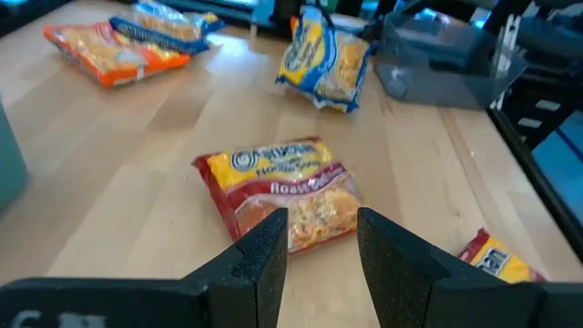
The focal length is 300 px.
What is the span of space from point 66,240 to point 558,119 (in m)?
0.842

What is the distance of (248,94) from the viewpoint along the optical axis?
1.322 feet

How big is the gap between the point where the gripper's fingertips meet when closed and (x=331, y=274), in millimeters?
155

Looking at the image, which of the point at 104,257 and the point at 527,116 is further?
the point at 527,116

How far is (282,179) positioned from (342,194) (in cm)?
5.5

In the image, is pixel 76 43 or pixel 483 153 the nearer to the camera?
pixel 76 43

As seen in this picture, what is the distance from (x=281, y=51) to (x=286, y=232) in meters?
0.473

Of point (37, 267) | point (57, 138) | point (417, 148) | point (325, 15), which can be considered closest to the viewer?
point (37, 267)

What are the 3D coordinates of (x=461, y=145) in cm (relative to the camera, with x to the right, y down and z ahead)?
(23.2, -3.0, 40.8)

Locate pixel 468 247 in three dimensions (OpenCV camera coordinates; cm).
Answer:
(15.3, 7.0, 25.6)

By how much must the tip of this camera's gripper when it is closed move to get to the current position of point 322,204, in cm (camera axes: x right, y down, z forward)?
(1.3, 1.2, 13.7)

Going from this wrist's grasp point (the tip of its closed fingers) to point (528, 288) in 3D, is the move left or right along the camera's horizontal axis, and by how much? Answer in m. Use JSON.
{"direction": "right", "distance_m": 0.019}

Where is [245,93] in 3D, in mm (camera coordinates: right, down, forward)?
(-67, -101, 404)

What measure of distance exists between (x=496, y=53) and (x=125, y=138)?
572mm

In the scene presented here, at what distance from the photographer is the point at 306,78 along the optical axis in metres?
0.387

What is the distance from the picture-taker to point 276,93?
16.40 inches

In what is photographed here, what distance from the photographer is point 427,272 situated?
0.061m

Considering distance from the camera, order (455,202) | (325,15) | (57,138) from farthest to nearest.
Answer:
(325,15) → (455,202) → (57,138)

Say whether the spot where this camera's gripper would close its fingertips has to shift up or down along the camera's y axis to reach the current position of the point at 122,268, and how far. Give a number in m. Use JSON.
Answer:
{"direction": "down", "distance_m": 0.057}

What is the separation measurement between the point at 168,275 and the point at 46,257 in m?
0.090

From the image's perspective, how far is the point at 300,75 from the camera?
1.268ft

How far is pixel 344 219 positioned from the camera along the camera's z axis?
25.0 cm

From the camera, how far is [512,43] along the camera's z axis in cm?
47.9

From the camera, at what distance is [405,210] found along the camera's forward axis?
0.309m

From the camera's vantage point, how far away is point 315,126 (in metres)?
0.380
